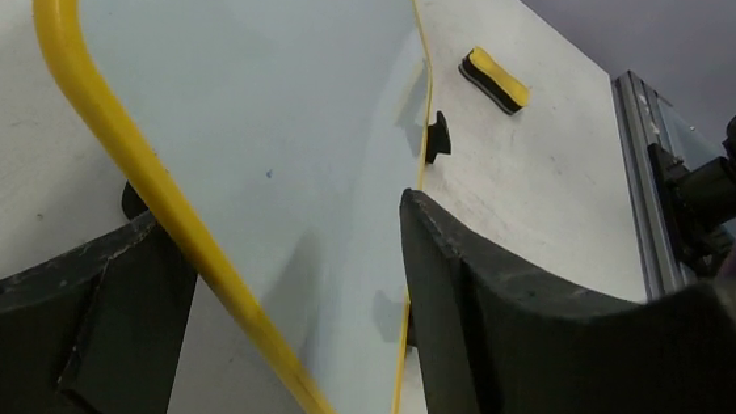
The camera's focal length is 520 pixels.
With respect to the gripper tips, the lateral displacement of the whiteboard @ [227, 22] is 0.7 inches left.
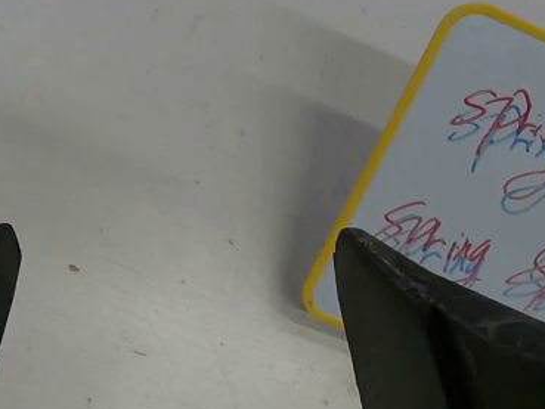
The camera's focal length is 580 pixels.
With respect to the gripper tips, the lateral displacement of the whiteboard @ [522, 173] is 7.8 inches right.
